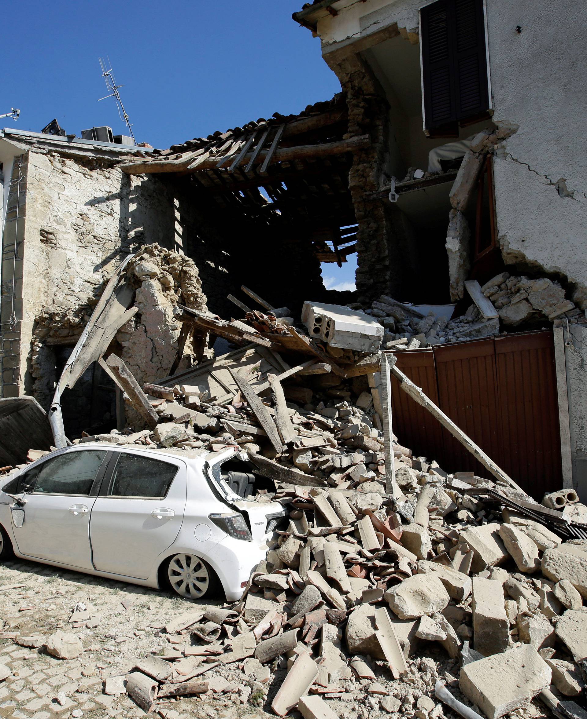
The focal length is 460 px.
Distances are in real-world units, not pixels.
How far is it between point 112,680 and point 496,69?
11.1 metres

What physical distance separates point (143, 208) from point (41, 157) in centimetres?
261

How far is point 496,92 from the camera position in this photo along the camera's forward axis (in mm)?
8914

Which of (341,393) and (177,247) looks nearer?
(341,393)

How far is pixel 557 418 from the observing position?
750 centimetres

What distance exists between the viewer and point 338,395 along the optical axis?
333 inches

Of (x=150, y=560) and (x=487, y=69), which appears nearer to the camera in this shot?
(x=150, y=560)

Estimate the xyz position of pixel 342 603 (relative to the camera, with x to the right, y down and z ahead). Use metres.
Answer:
(0.41, 2.04, 3.81)

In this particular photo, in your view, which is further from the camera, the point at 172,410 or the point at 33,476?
the point at 172,410

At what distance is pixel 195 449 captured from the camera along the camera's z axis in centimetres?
562

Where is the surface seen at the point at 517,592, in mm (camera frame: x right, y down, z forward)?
(1927, 2003, 3932)

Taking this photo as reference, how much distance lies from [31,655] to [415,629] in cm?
298

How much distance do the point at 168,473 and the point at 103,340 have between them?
5568 mm

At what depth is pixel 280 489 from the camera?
17.8ft

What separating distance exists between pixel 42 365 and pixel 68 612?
7.78 m

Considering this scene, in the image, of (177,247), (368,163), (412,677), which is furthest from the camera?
(177,247)

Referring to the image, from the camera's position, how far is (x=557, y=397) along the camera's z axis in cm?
748

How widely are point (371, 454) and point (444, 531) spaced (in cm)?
199

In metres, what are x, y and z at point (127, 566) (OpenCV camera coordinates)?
(-1.59, 1.99, 4.39)

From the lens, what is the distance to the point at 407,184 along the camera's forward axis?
10844 millimetres

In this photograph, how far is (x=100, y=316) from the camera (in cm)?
931

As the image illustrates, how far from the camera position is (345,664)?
3350 mm

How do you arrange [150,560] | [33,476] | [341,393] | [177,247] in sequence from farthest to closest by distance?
[177,247] > [341,393] > [33,476] > [150,560]
